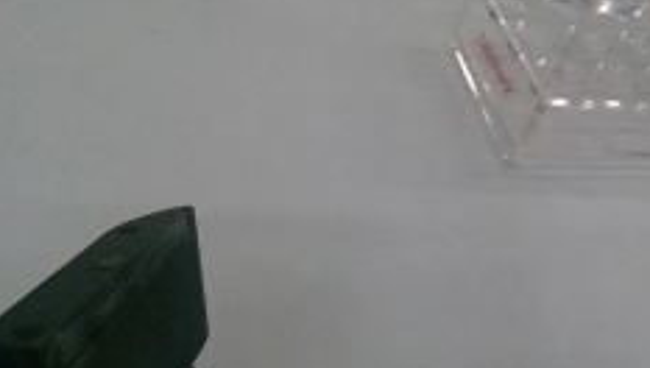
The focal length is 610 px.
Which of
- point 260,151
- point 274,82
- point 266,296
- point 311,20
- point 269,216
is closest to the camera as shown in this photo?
point 266,296

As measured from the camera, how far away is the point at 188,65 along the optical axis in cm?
24.3

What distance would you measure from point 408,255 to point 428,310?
0.069 feet

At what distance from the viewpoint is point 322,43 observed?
10.51 inches

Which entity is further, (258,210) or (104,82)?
(104,82)

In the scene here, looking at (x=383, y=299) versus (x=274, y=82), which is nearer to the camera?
(x=383, y=299)

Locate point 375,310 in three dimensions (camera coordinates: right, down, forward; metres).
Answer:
(0.015, 0.037, 0.176)

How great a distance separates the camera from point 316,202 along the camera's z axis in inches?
8.00

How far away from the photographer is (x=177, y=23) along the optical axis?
0.260 m

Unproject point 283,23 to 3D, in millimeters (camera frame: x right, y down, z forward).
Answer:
(-17, -69, 272)

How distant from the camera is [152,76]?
235 millimetres

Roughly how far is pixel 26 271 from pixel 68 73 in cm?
8.6

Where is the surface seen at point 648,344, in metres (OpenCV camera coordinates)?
(0.104, 0.051, 0.180)

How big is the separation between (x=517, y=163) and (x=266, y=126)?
3.79 inches

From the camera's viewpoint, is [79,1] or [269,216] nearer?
[269,216]

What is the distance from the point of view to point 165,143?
0.213 meters

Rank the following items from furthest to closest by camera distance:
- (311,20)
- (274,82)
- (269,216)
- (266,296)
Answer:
(311,20) > (274,82) > (269,216) > (266,296)

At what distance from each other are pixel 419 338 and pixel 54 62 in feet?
0.531

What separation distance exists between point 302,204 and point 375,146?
0.041 meters

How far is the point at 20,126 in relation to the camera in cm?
20.8

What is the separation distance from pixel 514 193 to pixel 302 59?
10.3 centimetres

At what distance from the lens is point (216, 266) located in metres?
0.181

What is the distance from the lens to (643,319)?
0.611 feet
